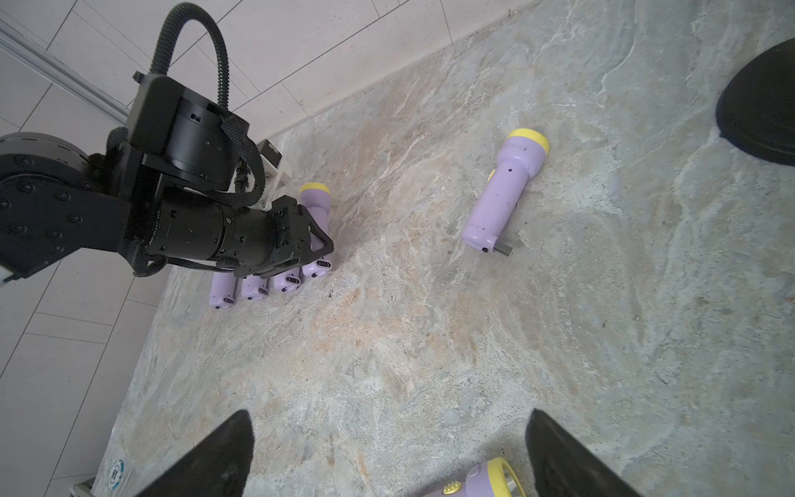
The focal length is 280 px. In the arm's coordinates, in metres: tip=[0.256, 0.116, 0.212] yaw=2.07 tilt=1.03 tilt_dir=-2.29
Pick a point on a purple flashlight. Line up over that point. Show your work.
Purple flashlight: at (526, 147)
Going straight down, the gripper lands at: (495, 420)
Offset right in the picture ≈ 0.076 m
Offset up in the picture ≈ 0.236 m
Picture right, in the arm's axes = (cos(yaw), sin(yaw)) = (cos(2.07), sin(2.07)) = (-0.479, 0.878)
Picture up, in the arm's axes = (-sin(yaw), cos(yaw)) = (-0.878, -0.479)
Move = offset right * picture right + offset up * picture up = 0.076 * (-0.479, 0.878) + 0.236 * (-0.878, -0.479) = (-0.244, -0.046) m
Goal = tip + move = (0.256, 0.116) + (-0.244, -0.046) = (0.012, 0.070) m
Length of the move = sqrt((-0.244)^2 + (-0.046)^2) = 0.248 m
Lined up before moving (within 0.02 m)? 0.248 >= 0.02, so no
